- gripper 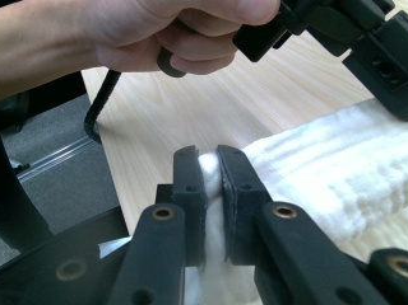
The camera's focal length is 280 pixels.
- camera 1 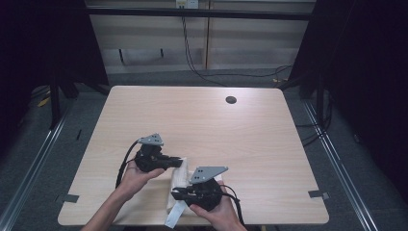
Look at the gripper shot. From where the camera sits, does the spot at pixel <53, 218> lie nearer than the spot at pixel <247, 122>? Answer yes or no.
No.

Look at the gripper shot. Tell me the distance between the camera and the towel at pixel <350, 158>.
Around 4 inches.

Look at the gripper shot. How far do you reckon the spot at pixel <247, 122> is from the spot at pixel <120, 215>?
Around 10 inches.

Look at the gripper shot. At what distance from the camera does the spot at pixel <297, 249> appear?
Around 2 inches.

